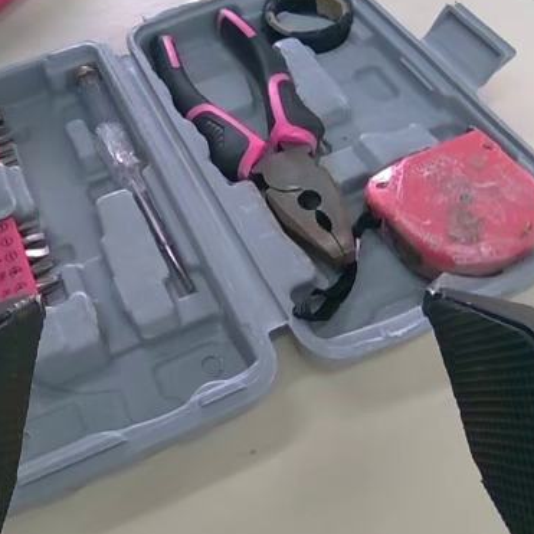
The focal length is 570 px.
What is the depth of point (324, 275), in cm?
21.3
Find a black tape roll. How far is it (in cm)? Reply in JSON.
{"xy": [324, 3], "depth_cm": 29.6}
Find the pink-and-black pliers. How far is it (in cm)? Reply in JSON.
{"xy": [301, 192], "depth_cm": 22.6}
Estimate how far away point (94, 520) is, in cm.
18.9
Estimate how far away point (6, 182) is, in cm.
24.2
